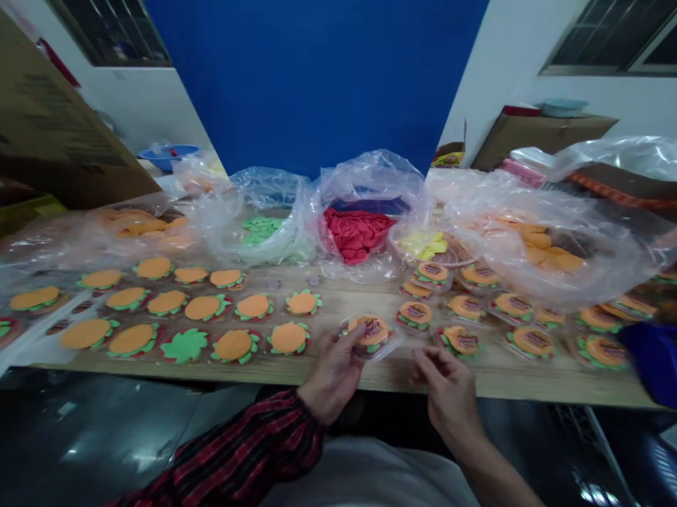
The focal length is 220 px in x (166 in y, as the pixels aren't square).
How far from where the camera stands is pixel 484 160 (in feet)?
5.075

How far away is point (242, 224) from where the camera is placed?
707 millimetres

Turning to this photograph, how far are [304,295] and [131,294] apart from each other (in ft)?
1.163

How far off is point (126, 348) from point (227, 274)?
0.700 ft

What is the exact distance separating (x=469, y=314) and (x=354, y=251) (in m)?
0.302

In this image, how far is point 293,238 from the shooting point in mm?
495

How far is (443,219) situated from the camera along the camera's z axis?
553mm

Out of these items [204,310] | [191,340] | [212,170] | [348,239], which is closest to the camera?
[191,340]

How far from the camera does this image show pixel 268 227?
0.668 m

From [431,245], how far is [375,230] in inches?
6.35

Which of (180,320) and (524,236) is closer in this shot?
(180,320)

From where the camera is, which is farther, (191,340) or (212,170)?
(212,170)

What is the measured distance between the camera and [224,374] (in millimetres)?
360

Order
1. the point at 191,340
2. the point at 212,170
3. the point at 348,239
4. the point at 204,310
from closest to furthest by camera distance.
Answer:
the point at 191,340 → the point at 204,310 → the point at 348,239 → the point at 212,170

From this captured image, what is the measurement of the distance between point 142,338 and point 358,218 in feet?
1.887

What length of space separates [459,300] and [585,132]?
1878mm

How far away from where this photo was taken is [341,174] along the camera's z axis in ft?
1.415

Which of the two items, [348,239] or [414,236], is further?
[348,239]

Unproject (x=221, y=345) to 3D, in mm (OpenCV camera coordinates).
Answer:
(-191, 201, 368)

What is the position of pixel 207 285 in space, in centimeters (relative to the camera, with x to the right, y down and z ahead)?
(-28.3, 9.2, 48.5)

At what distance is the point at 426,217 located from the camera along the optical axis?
47.6 cm

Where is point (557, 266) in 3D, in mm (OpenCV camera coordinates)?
(510, 38, 501)

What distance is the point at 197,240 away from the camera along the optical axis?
0.568 meters
